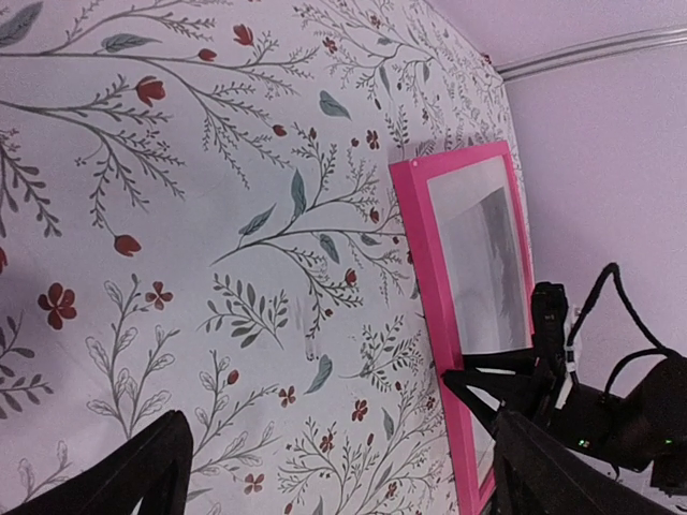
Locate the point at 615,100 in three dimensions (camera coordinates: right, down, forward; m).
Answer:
(0.536, -0.296, 0.530)

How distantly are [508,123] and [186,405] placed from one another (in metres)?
0.67

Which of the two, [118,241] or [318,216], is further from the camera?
[318,216]

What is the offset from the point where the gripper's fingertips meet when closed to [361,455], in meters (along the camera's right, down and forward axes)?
(0.015, 0.095, 0.143)

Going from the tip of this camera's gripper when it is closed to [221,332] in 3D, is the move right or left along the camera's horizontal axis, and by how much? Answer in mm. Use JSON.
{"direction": "left", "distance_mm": 58}

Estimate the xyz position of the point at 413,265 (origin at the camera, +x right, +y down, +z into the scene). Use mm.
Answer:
(61, 11, 302)

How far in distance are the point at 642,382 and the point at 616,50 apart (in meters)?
0.67

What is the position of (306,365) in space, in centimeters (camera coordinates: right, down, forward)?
(-2.0, 6.6, 20.7)

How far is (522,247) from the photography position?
1.796 ft

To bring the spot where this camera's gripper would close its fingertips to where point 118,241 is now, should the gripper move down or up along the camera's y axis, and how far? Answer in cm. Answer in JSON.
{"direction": "up", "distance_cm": 5.6}

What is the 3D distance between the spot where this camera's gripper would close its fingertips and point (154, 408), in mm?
96

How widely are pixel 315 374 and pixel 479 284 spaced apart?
0.838 ft

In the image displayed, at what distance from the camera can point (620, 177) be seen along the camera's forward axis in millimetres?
546

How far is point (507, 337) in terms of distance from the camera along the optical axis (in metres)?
0.47

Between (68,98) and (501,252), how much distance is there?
0.49m

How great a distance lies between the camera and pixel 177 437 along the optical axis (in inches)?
3.38

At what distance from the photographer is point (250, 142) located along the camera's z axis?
0.622ft

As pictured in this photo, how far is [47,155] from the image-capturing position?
11.2 centimetres

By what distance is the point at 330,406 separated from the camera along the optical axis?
219 mm

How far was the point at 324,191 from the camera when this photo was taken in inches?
9.03

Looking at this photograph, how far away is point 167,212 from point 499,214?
0.44m

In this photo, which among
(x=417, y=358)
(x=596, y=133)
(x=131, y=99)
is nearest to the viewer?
(x=131, y=99)

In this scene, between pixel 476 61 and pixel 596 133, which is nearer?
pixel 476 61

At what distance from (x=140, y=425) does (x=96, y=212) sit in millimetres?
93

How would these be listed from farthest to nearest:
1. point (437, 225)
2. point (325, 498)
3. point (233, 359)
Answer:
point (437, 225) → point (325, 498) → point (233, 359)

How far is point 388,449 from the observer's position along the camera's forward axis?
0.854 feet

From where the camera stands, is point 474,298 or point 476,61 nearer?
point 474,298
